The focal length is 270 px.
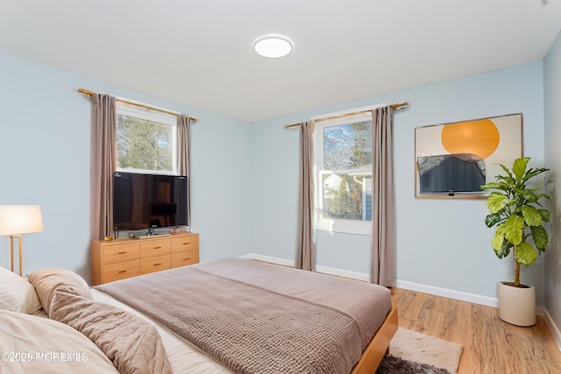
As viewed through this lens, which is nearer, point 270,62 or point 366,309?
point 366,309

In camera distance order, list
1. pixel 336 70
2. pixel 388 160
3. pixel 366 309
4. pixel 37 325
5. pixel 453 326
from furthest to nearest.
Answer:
pixel 388 160
pixel 336 70
pixel 453 326
pixel 366 309
pixel 37 325

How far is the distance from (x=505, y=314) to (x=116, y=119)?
4742 millimetres

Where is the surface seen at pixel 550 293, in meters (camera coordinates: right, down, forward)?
(2.49, 0.98, 2.50)

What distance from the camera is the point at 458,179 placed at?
316 cm

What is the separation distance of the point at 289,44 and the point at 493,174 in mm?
2584

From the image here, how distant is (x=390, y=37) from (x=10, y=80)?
366 cm

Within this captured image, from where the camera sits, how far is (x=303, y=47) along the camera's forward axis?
8.31 ft

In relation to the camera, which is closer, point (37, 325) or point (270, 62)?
point (37, 325)

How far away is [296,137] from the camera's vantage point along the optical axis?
15.2ft

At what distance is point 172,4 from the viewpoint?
6.48ft

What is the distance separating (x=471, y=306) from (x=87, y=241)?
4.42 metres

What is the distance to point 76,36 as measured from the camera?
2.36 meters

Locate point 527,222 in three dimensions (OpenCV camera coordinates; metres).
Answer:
(2.14, 0.31, 2.36)

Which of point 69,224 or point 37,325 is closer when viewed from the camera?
point 37,325

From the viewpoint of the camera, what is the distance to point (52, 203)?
9.64ft

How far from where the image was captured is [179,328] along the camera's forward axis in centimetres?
135

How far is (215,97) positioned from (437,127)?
116 inches

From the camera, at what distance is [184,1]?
1938mm

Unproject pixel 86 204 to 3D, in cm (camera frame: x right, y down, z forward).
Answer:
(-228, 21, 320)

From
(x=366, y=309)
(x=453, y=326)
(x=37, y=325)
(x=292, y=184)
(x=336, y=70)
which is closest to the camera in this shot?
(x=37, y=325)

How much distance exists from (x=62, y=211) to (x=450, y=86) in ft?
15.4

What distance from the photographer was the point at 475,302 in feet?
10.00
